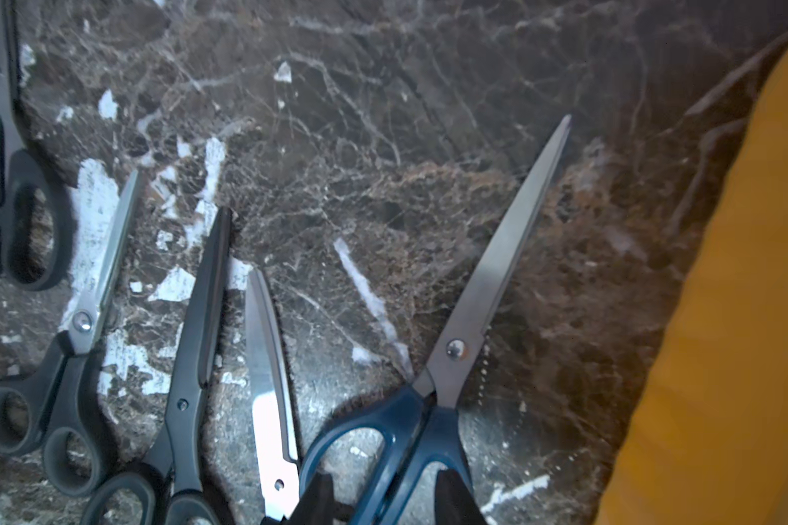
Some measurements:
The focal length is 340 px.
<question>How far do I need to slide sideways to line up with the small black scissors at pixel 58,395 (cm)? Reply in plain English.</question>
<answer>For the small black scissors at pixel 58,395: 13.6 centimeters to the left.</answer>
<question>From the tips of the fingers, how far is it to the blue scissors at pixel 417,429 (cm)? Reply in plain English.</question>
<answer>I estimate 3.5 centimeters.</answer>
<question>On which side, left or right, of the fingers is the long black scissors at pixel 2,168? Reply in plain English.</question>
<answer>My answer: left.</answer>
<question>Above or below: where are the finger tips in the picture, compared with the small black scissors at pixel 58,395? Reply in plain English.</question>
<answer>The finger tips appear below the small black scissors at pixel 58,395 in the picture.</answer>
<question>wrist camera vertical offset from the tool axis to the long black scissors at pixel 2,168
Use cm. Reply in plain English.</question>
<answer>It's 7.2 centimeters up.</answer>
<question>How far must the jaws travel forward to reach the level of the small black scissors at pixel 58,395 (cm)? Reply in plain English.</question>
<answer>Around 4.7 centimeters forward.</answer>
